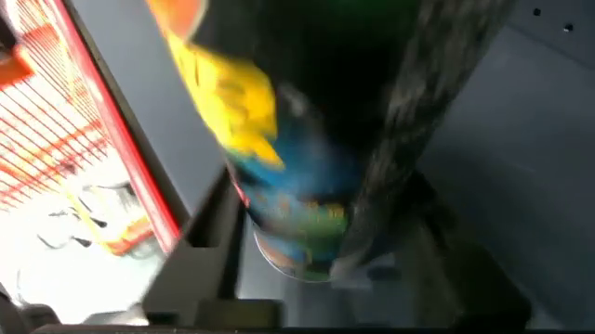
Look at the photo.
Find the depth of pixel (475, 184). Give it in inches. around 7.5 in
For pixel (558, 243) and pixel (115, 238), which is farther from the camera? pixel (115, 238)
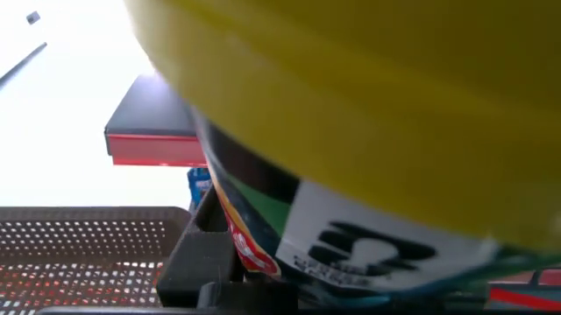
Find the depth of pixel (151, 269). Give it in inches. around 13.9 in
